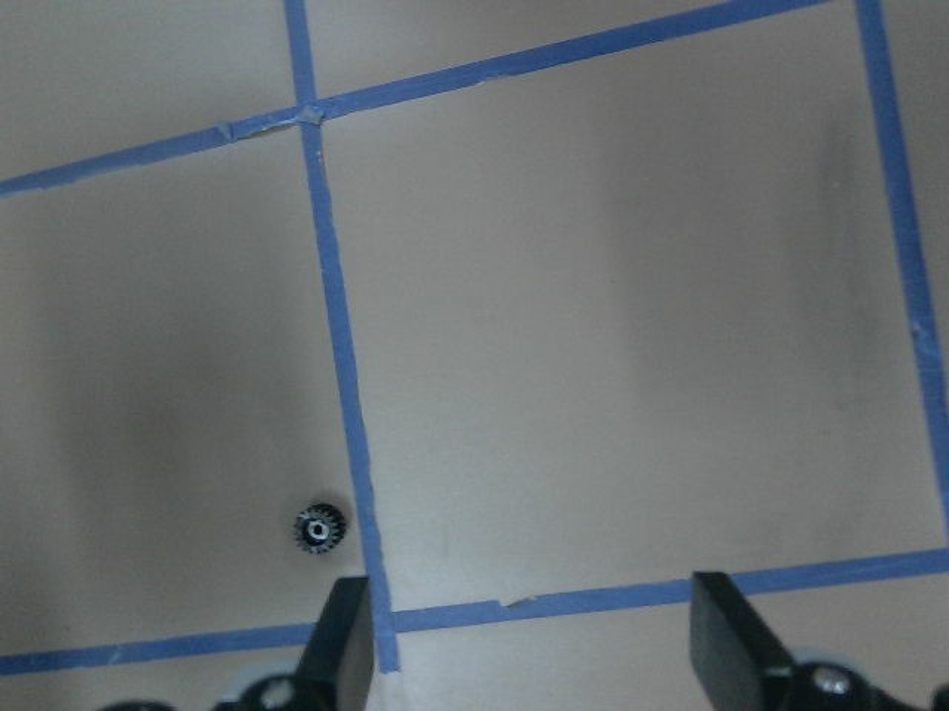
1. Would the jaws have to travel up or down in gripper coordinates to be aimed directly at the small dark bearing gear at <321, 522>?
The gripper should go down.
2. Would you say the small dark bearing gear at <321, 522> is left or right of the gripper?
From what I can see, left.
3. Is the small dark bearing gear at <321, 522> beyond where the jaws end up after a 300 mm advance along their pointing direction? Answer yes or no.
No.
